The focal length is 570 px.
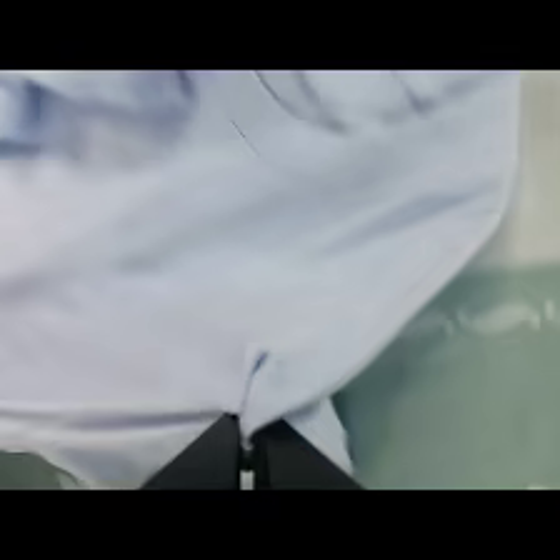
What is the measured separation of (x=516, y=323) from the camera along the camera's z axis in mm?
241

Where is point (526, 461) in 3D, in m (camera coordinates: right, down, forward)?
(0.123, 0.065, 0.250)

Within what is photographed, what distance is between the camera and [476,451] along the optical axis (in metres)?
0.261

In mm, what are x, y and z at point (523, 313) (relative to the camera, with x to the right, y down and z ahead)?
(116, 1, 238)

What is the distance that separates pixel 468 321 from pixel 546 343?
3.1cm

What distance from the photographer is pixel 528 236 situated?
22.6cm

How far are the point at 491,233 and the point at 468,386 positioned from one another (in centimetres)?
7.0

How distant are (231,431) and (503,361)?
140 mm

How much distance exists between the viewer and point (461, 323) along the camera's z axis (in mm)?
251

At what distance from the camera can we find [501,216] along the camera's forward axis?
0.745 ft

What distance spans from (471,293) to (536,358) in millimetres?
37

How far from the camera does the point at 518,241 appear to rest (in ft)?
0.748

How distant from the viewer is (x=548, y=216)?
0.719 ft

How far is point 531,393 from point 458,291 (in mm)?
53

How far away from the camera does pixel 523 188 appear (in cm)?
22.1

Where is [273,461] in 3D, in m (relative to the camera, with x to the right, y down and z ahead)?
(0.008, 0.039, 0.150)

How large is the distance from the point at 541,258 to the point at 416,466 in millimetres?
114

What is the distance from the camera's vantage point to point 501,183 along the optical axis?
0.223 meters
